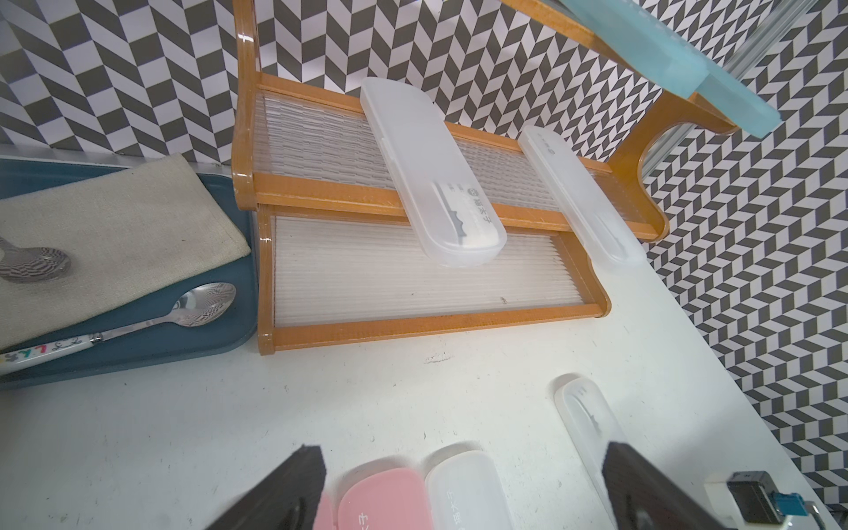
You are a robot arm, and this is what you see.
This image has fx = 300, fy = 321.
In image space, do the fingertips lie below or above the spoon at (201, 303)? The fingertips appear below the spoon at (201, 303) in the picture.
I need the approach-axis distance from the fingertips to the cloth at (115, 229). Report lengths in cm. 21.4 cm in the pointing direction.
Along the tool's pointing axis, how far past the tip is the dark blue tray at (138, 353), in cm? I'd say 13.8 cm.
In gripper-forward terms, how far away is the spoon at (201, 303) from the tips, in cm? 17.7 cm along the approach axis.
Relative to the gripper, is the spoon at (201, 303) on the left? yes
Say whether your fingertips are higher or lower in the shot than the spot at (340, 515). In the shot, the fingertips appear higher than the spot at (340, 515).
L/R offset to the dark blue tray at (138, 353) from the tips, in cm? Should be 26.5 cm to the left.
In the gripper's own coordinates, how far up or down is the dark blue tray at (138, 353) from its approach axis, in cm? Move 7.7 cm down.
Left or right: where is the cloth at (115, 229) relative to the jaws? Left, that's it.
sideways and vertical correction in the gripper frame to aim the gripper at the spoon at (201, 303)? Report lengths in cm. Move 23.0 cm to the left and 5.4 cm down.
